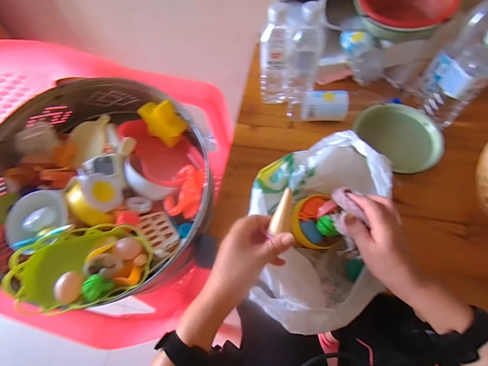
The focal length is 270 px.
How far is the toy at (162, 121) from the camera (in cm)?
54.9
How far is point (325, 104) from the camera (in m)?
0.580
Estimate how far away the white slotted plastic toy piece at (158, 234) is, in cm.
47.2
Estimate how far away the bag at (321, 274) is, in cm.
45.1
